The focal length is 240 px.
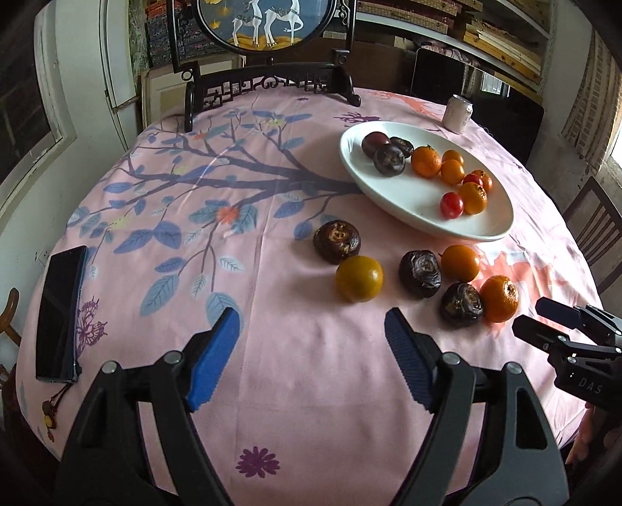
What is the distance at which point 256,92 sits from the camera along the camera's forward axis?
0.499m

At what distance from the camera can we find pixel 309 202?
25.2 centimetres

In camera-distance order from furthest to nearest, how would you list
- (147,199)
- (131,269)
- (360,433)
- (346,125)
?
(346,125) > (147,199) > (131,269) > (360,433)

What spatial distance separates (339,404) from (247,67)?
56.5 cm

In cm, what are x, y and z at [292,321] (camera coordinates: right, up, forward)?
(-1.4, -5.5, 17.1)

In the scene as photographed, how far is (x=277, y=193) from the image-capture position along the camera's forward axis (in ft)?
0.848

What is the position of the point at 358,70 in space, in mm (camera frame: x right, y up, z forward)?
(232, 873, 930)

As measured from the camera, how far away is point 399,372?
14.9cm

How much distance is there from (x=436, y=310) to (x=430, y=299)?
0.011 metres

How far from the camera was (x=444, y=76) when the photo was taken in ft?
6.012

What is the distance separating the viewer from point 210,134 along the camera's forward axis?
0.360 m

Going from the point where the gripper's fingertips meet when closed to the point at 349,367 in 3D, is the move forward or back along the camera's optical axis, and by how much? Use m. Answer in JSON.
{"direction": "forward", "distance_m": 0.021}

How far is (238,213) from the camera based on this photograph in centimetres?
23.7

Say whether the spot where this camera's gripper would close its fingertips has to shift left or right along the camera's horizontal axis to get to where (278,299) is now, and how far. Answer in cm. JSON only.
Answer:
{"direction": "left", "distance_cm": 2.5}

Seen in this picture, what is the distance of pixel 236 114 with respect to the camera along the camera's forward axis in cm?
40.6

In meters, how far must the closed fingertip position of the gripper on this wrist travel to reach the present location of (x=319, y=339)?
0.046

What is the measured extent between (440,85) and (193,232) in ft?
9.587

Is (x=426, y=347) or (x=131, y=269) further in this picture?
(x=131, y=269)

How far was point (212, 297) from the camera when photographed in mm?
177

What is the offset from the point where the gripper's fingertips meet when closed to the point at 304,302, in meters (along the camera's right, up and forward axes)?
(-0.005, -0.008, 0.051)

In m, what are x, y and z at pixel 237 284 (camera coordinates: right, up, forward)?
(-0.060, -0.030, 0.186)

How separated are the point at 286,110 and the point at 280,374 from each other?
44.9 cm

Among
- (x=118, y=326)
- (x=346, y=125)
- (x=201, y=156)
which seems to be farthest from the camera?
(x=346, y=125)

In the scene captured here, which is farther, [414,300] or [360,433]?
[414,300]

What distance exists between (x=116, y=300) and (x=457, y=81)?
297.1 centimetres

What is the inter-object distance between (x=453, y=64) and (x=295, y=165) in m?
2.823

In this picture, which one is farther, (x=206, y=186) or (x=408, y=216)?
(x=206, y=186)
